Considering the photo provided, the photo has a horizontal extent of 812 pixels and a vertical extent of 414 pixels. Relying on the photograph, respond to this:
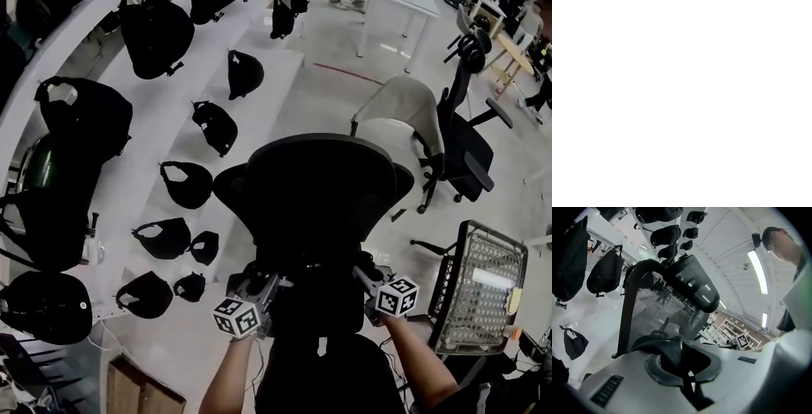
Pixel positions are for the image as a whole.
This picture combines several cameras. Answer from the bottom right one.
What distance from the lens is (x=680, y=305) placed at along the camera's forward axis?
1.014ft

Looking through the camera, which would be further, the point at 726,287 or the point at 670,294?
the point at 726,287

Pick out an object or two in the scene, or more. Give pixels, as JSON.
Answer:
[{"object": "plain black strap", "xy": [684, 385]}]

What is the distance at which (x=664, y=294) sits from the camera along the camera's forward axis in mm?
248

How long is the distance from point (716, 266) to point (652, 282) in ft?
9.809

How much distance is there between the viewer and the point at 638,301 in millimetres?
197

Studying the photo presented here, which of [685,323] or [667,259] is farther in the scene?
[667,259]

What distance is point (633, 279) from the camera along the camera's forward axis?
0.161 meters

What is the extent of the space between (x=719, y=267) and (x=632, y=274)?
119.95 inches

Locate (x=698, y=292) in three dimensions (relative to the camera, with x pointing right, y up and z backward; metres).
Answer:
(0.091, 0.095, -0.304)

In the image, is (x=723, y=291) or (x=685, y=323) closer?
(x=685, y=323)

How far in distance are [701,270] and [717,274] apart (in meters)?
2.789

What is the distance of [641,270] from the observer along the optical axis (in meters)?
0.163

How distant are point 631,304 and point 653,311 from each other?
0.287ft

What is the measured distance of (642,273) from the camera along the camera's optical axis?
170 millimetres

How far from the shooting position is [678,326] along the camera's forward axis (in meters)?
0.336

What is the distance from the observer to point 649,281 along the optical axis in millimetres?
194

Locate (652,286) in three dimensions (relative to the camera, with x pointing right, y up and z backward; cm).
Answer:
(-10.8, 9.0, -20.9)
